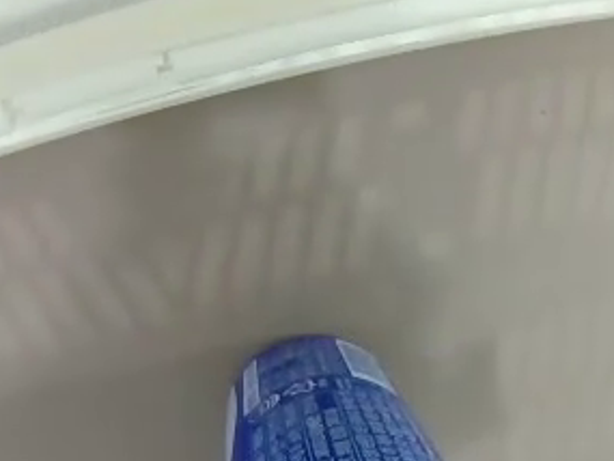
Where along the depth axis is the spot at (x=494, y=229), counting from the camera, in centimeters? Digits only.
23.9
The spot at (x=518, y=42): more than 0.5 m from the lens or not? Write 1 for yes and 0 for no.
0
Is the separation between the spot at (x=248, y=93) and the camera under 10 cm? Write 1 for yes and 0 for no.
0
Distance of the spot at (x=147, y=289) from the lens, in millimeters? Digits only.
228
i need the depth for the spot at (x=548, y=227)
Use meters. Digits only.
0.241
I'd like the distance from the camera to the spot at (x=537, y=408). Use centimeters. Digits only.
24.7
